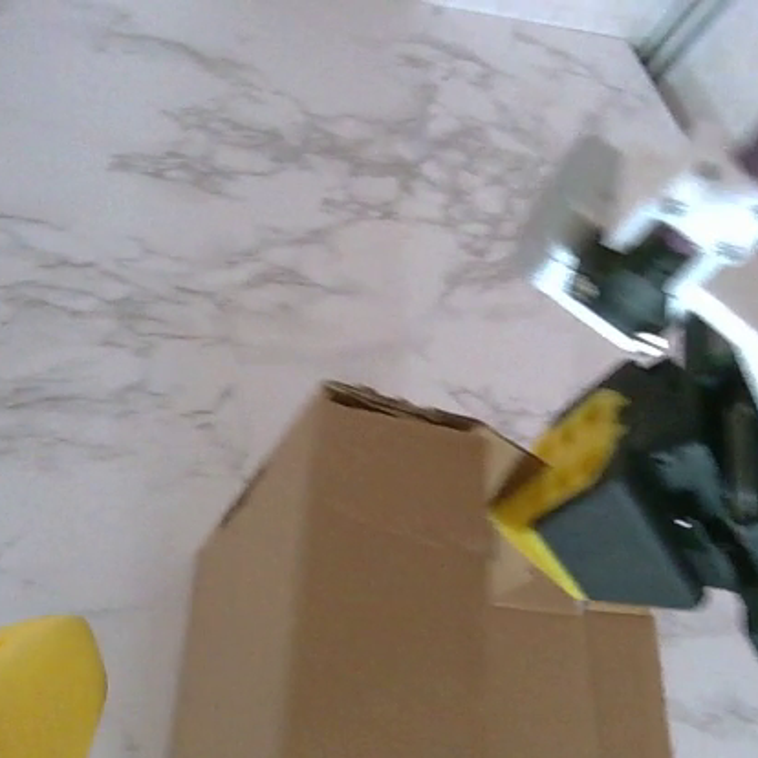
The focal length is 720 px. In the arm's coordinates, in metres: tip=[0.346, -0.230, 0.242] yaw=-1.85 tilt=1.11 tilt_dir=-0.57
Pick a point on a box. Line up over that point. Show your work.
Box: at (401, 696)
Spot straight below the gripper: (279, 726)
Error right in the picture ~ 0.028 m
Error up in the picture ~ 0.009 m
Picture right, in the arm's axes = (cos(yaw), sin(yaw)) = (cos(-1.85), sin(-1.85)) = (-0.276, -0.961)
Picture up, in the arm's axes = (-sin(yaw), cos(yaw)) = (0.961, -0.276)
Move = error right * picture right + error up * picture up = 0.028 * (-0.276, -0.961) + 0.009 * (0.961, -0.276) = (0.001, -0.029) m
Target = tip + move = (0.346, -0.230) + (0.001, -0.029) = (0.347, -0.259) m
Distance to move = sqrt(0.001**2 + (-0.029)**2) = 0.029 m
Lined up to begin with (within 0.02 m)? 0.029 >= 0.02, so no
